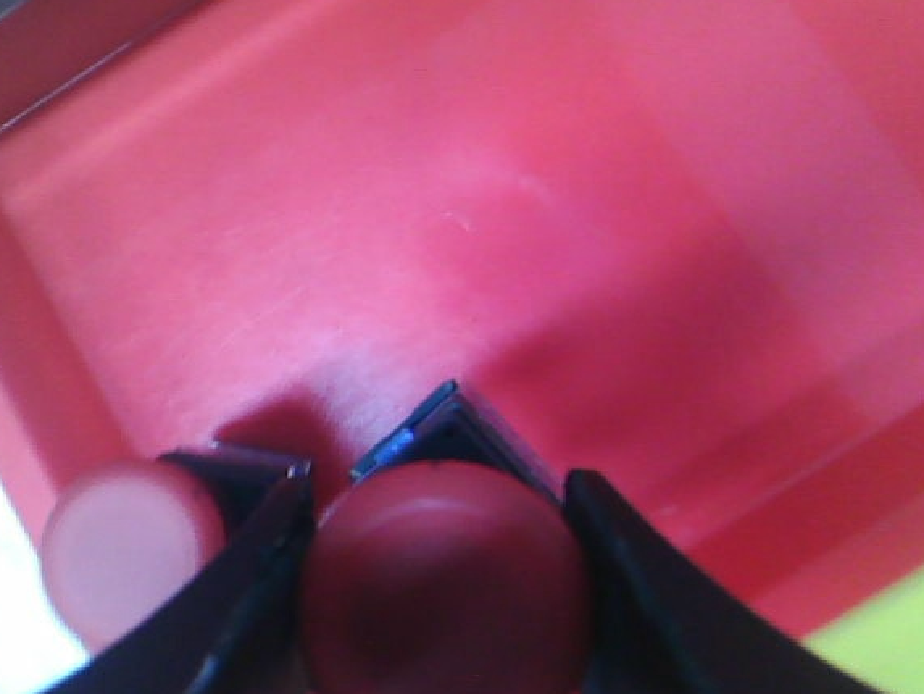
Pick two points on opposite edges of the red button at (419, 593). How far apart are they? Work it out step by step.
Physical span ≈ 3.3 cm
Endpoints: (303, 593), (587, 593)
Span in pixels = 587 − 303 = 284 px
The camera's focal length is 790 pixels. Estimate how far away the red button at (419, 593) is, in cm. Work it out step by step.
Distance = focal length × physical span ÷ span in pixels = 790 × 3.3 ÷ 284 = 9.2 cm
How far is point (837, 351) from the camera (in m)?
0.220
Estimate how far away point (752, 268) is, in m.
0.225
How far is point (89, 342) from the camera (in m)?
0.244
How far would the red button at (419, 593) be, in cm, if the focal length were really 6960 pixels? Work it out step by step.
Distance = focal length × physical span ÷ span in pixels = 6960 × 3.3 ÷ 284 = 80.9 cm
